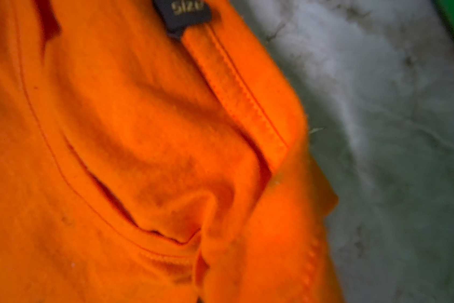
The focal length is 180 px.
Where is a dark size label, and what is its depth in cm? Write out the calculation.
Location: (183, 14)
Opposite edges: (162, 19), (210, 19)
Size in pixels = 210 - 162 = 48 px
Real size ≈ 1.9 cm
Distance = focal length * real size / size in pixels = 180 * 1.9 / 48 = 7.1 cm
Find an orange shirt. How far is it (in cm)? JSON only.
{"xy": [154, 195], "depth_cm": 8.0}
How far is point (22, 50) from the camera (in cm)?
8.7
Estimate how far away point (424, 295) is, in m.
0.092
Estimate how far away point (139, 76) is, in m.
0.074
